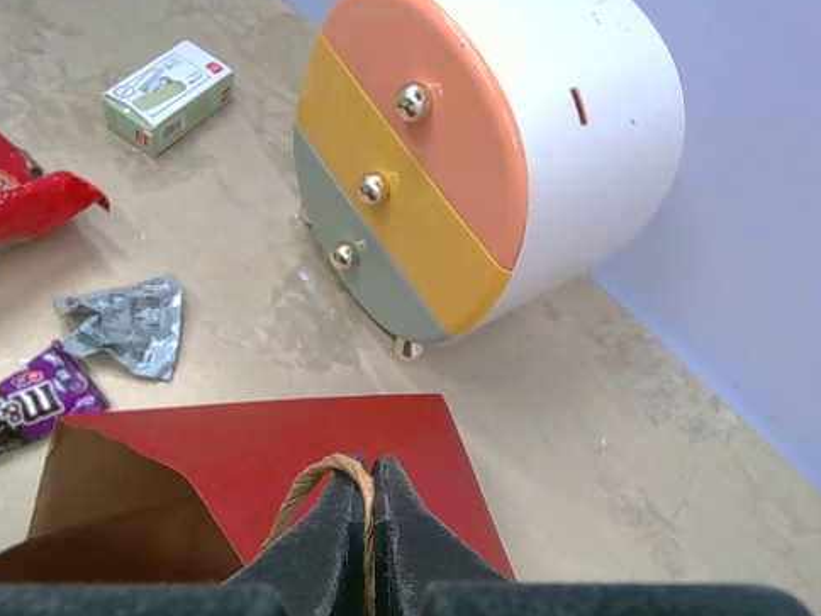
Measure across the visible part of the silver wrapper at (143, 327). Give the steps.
Actual span ~ 7.3 cm
Edge pixels: (77, 327), (180, 327)
Span in the image = 180 - 77 = 103 px
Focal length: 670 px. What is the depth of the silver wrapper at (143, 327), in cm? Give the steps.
Distance = focal length * actual span / span in the image = 670 * 7.3 / 103 = 47.5 cm
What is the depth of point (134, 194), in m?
0.560
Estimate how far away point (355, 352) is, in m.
0.557
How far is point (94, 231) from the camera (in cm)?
53.5
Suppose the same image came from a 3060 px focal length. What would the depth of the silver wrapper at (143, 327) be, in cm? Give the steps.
Distance = focal length * actual span / span in the image = 3060 * 7.3 / 103 = 216.9 cm
